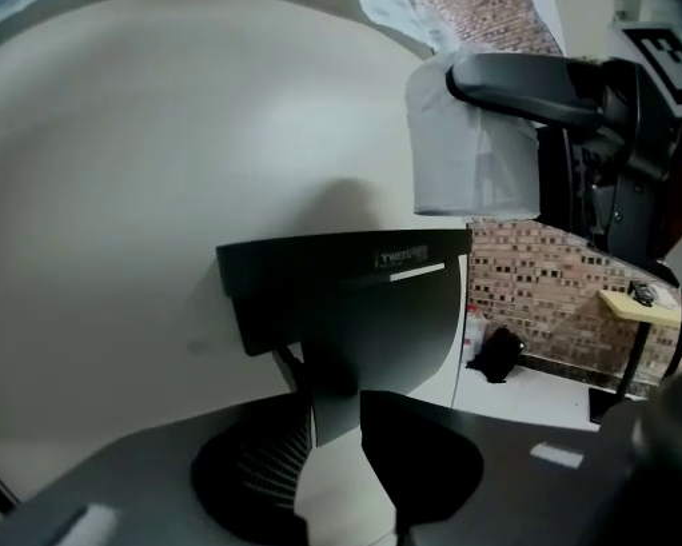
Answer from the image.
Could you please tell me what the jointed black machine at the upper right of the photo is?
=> A robot arm
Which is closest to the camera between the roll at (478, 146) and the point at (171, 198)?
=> roll at (478, 146)
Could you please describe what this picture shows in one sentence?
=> A black gripper reaches toward a dark object with a label on a white surface, while a black robot arm at the upper right is beside a white, roll-shaped item, with a brick-patterned wall and a small table in the background.
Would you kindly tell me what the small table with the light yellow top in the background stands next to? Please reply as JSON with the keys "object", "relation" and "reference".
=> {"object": "small table with light yellow top", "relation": "next to", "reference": "brick-patterned wall"}
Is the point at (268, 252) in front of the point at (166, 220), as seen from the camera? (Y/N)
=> Y
